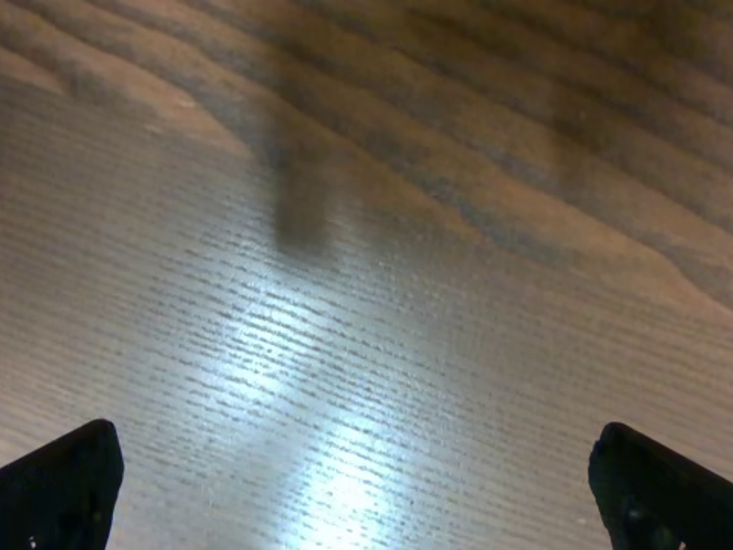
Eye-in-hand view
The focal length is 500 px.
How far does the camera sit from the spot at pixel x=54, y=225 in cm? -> 15.6
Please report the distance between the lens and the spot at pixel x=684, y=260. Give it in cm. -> 15.4
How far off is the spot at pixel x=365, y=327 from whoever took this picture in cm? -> 16.3
